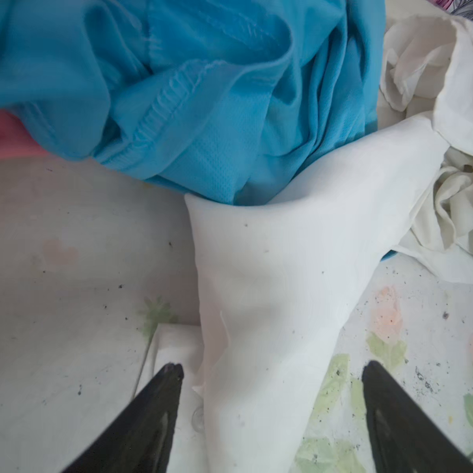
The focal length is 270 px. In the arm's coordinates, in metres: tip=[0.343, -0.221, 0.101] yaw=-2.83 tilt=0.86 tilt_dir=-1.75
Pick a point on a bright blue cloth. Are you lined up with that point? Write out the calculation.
Bright blue cloth: pixel (205, 95)
Going straight down, the gripper lands at: (205, 348)
Gap right in the picture ~ -0.032 m
Gap up in the picture ~ 0.090 m
Picture right, in the arm's axes = (cos(yaw), sin(yaw)) = (cos(-2.83), sin(-2.83)) = (-0.952, -0.307)
Picture up, in the arm's axes = (-sin(yaw), cos(yaw)) = (0.307, -0.952)
Move = gap right * picture right + gap up * picture up = -0.032 * (-0.952, -0.307) + 0.090 * (0.307, -0.952) = (0.058, -0.076) m
Goal = tip + move = (0.343, -0.221) + (0.058, -0.076) = (0.401, -0.297) m
Length of the move = sqrt(0.058**2 + (-0.076)**2) = 0.096 m
Lined up (within 0.02 m)? 0.096 >= 0.02, so no
